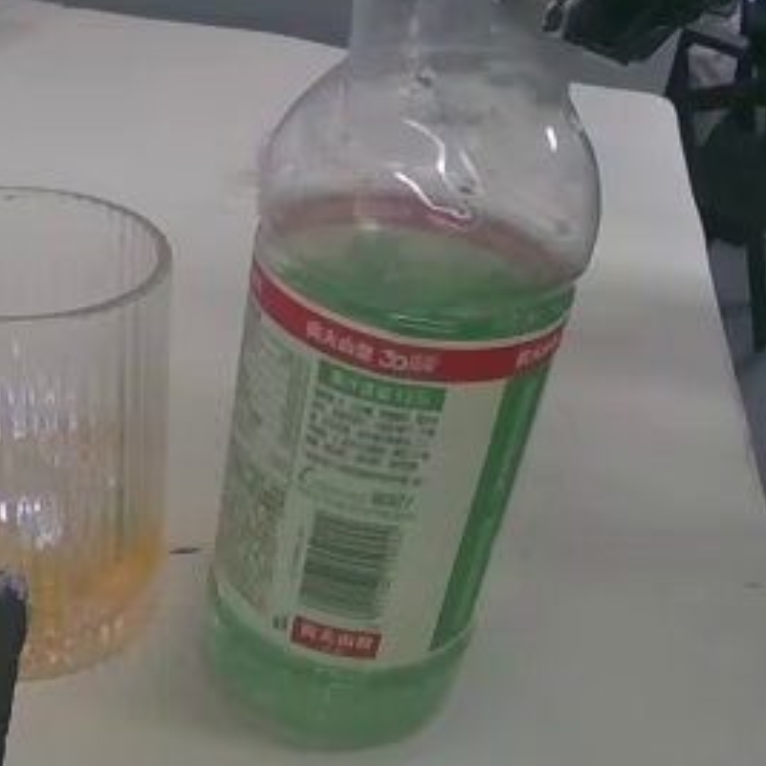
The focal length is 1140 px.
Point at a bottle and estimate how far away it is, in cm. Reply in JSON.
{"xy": [431, 182], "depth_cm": 18.7}
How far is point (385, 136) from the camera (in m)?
0.189
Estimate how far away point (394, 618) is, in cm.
22.6
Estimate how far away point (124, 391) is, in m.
0.236
